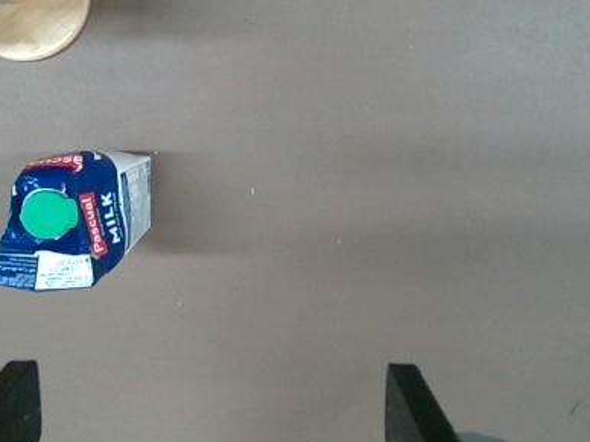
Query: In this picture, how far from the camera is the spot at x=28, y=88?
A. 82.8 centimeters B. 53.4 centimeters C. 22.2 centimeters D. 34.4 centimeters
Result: B.
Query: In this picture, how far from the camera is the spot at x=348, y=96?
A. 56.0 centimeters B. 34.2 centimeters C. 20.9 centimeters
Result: A.
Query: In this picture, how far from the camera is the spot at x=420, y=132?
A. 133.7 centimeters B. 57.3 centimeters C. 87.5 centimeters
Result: B.
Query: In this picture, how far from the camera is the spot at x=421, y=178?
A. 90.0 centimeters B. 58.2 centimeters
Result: B.
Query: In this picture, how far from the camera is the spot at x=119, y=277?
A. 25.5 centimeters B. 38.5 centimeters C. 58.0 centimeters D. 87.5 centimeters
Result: C.
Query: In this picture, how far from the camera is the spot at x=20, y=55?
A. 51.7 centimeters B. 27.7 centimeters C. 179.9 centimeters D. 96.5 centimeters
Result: A.
